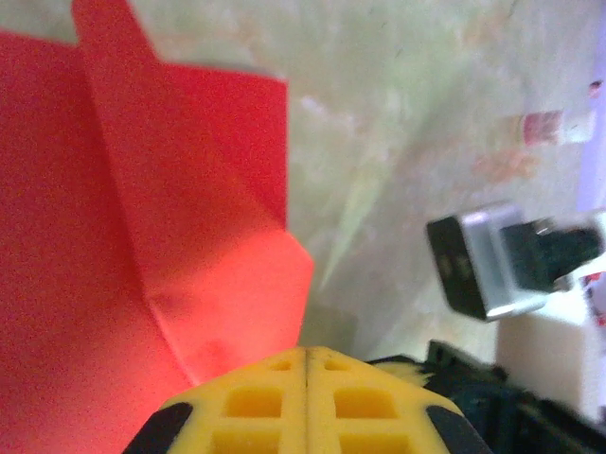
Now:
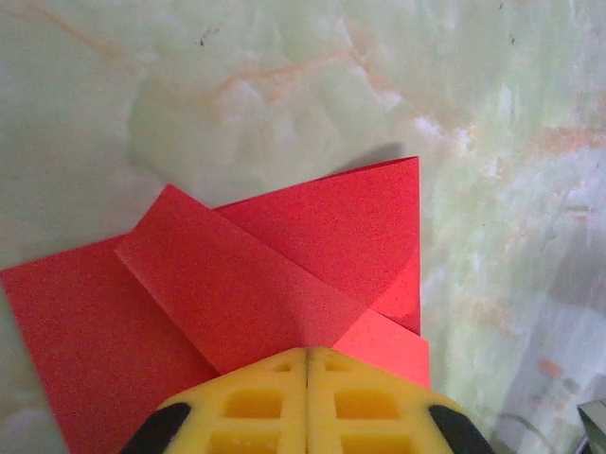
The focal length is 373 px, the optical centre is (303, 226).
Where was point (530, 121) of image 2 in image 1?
[422, 123]
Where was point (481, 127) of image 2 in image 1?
[368, 117]
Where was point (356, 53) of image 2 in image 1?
[242, 37]
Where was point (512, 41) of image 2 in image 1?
[398, 54]
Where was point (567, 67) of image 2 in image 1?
[458, 86]
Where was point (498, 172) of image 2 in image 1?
[389, 159]
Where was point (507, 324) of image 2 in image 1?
[409, 300]
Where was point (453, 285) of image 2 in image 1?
[344, 247]
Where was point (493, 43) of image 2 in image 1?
[378, 52]
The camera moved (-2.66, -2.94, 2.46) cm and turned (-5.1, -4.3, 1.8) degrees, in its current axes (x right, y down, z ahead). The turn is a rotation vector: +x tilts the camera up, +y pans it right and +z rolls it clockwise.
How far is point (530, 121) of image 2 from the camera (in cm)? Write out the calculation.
Same point in image 1: (422, 123)
Lens distortion: small
Without the rotation = (422, 123) rotated by (5.1, 4.3, -1.8) degrees = (454, 78)
Shift in x = 454 - 530 = -76 px
Pixels from centre = 454 - 303 = 151 px
Depth = (focal length * move right - pixels from centre * move ahead) / shift = (373 * (-2.66) - 151 * 2.46) / (-76) = (-992.18 - 371.46) / (-76) = -1363.64 / (-76) = 17.9 cm
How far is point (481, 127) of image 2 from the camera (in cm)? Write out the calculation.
Same point in image 1: (368, 117)
Lens distortion: small
Without the rotation = (368, 117) rotated by (5.1, 4.3, -1.8) degrees = (396, 75)
Shift in x = 396 - 481 = -85 px
Pixels from centre = 396 - 303 = 93 px
Depth = (focal length * move right - pixels from centre * move ahead) / shift = (373 * (-2.66) - 93 * 2.46) / (-85) = (-992.18 - 228.78) / (-85) = -1220.96 / (-85) = 14.4 cm
